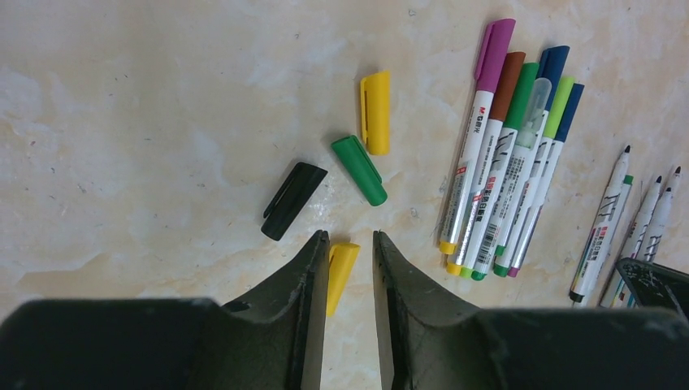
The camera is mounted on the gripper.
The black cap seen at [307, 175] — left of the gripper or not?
Yes
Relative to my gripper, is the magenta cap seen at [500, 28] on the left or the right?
Right
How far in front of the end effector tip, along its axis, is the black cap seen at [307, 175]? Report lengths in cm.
3.3 cm
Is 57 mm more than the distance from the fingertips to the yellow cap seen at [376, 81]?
No
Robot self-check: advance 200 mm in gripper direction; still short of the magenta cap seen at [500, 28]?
No
